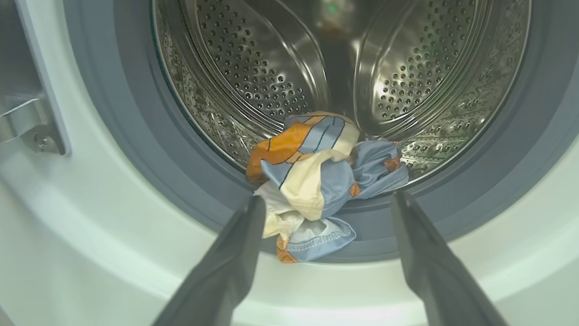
Straight-line distance, the surface at [392, 306] to the surface at [458, 118]?
1: 19.9 cm
2: 34.8 cm

2

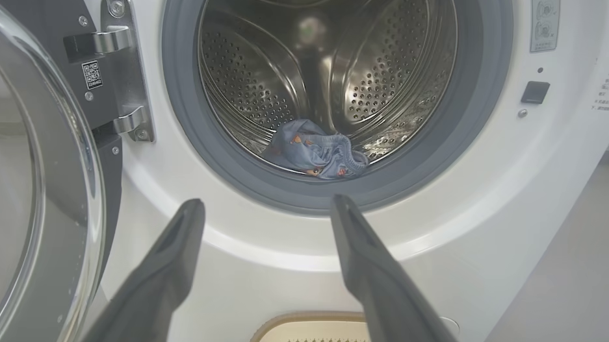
Straight-line distance, the surface at [20, 8] to the drum @ [328, 52]?
1: 54.2 cm
2: 33.7 cm

1

